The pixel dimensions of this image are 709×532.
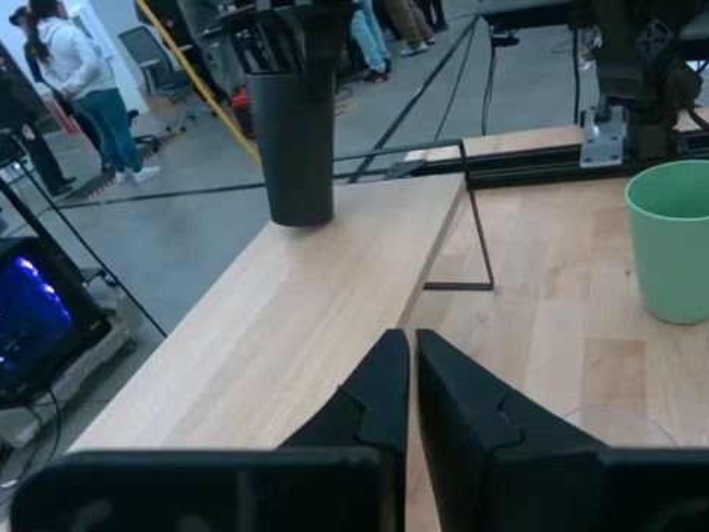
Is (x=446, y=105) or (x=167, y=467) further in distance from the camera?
(x=446, y=105)

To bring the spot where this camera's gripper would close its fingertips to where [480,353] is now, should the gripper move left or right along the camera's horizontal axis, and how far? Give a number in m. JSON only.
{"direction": "right", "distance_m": 0.109}

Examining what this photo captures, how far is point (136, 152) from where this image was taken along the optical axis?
425.7 centimetres

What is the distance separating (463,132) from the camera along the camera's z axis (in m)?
2.89

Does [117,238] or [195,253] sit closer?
[195,253]

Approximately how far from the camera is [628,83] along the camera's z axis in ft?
1.76

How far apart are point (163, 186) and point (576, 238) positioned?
397.4 cm

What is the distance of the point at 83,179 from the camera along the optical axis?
4.46 meters

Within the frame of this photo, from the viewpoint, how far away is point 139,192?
13.308 ft

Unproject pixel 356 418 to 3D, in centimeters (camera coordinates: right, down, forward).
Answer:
(0.0, 2.1, 6.5)

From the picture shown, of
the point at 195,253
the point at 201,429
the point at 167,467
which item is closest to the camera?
the point at 167,467

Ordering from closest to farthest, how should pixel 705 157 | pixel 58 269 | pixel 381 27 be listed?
pixel 705 157, pixel 58 269, pixel 381 27

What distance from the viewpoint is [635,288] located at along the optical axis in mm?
457

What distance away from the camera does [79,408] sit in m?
1.92

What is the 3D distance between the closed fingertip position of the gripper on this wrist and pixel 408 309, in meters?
0.22

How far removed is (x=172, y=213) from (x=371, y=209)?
10.747ft

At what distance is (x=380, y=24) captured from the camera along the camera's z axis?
4493 millimetres

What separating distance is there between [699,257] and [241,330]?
1.156ft

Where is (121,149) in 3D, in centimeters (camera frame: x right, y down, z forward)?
(-201.3, -100.4, 417.9)

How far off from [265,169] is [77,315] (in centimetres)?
197.6

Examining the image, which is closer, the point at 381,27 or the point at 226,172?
the point at 226,172

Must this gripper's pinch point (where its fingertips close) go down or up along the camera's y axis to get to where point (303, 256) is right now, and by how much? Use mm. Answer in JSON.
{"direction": "up", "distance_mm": 29}

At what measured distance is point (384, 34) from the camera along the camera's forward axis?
459.6cm

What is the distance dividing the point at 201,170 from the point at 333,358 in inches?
156.97

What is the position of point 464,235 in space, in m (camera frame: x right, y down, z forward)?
(0.145, -0.040, 0.624)

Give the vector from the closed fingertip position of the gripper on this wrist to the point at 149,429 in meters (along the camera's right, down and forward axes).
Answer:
(-0.146, 0.086, 0.203)

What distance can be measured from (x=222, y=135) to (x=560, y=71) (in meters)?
3.06
